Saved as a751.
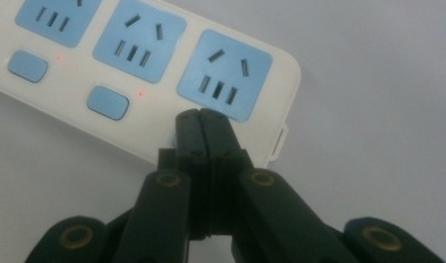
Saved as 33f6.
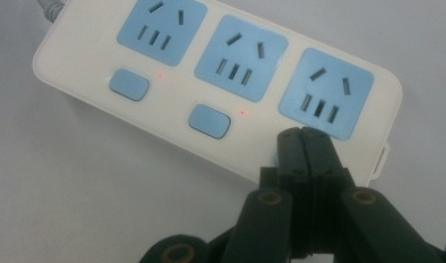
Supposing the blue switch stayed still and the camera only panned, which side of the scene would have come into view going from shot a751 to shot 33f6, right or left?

Left.

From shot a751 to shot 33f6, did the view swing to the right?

No.

